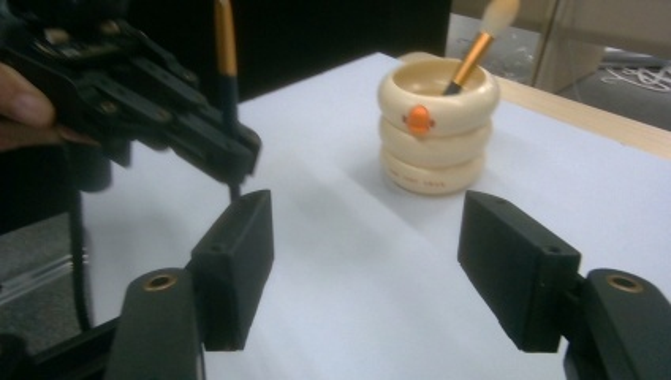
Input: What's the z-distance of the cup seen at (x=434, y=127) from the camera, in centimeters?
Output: About 26.8 cm.
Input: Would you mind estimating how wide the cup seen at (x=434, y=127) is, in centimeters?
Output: About 9.6 cm.
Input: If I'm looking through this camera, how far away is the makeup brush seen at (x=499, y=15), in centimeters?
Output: About 27.7 cm.
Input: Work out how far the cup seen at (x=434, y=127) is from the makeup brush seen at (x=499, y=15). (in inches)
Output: About 4.3 in.
